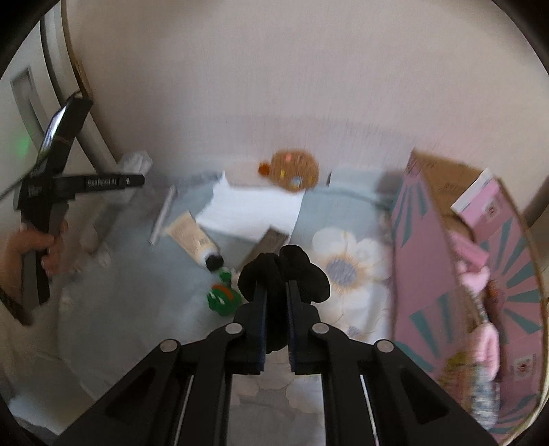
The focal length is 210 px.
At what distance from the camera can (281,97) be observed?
0.213 meters

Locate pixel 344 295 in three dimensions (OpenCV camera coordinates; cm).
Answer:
(6.8, 6.0, 18.9)

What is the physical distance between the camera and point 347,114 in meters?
0.213

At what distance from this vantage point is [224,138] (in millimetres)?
274

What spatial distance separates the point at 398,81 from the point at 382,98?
0.103 feet

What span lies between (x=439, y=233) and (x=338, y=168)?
17.9cm

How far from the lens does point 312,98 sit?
207 mm

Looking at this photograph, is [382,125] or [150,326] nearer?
[150,326]

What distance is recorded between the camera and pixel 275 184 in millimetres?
270

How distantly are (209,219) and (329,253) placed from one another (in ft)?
0.500

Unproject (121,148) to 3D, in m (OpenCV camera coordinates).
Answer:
(-0.302, -0.167, 0.308)

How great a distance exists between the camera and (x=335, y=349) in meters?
0.065

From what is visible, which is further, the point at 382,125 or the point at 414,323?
the point at 382,125

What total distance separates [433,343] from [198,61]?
0.362m

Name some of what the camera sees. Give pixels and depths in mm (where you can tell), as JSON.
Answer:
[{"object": "white sheet", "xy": [254, 213], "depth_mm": 256}, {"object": "flowered blue cloth", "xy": [347, 268], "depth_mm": 206}, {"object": "black cap", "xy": [214, 263], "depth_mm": 199}, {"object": "small pink carton", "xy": [484, 209]}]

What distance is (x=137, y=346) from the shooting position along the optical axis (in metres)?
0.168

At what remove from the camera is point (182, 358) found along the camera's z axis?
0.207 ft
